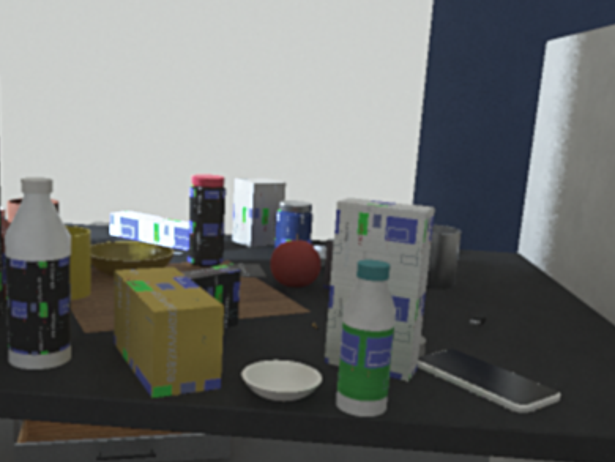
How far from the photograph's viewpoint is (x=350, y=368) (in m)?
0.636

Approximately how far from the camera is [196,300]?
2.199 ft

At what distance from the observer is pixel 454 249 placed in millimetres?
1115

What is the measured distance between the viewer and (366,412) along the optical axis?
640 millimetres

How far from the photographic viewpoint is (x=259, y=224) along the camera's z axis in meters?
1.332

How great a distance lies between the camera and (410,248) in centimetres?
70.7

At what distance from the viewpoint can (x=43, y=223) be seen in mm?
675

